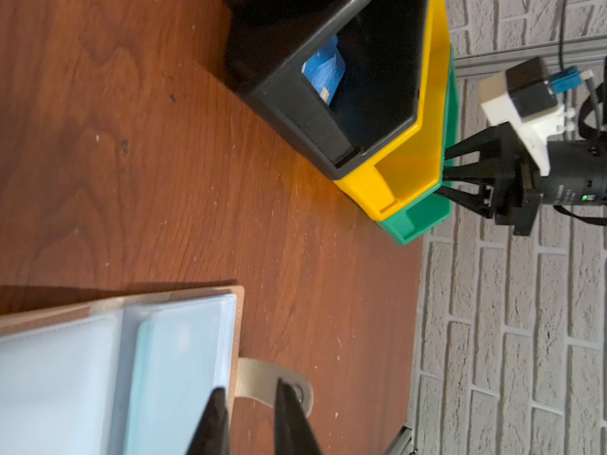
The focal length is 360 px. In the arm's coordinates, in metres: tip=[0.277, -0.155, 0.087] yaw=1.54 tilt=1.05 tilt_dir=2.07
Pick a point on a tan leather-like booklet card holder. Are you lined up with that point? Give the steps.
Tan leather-like booklet card holder: at (28, 390)
Where the gripper would land if lowered straight down: (94, 331)
Gap right in the image ≈ -0.023 m
Gap up in the image ≈ -0.011 m
Image right, in the arm's axes = (cos(yaw), sin(yaw)) = (cos(1.54), sin(1.54)) = (0.031, 1.000)
Image up, in the arm's axes = (-sin(yaw), cos(yaw)) = (-1.000, 0.031)
Move = gap right × image right + gap up × image up = -0.023 × (0.031, 1.000) + (-0.011) × (-1.000, 0.031) = (0.010, -0.023) m
Target = tip + move = (0.277, -0.155) + (0.010, -0.023) = (0.287, -0.178) m
Length of the move = √(0.010² + (-0.023)²) = 0.025 m
Lined up (within 0.02 m)? 0.025 ≥ 0.02, so no
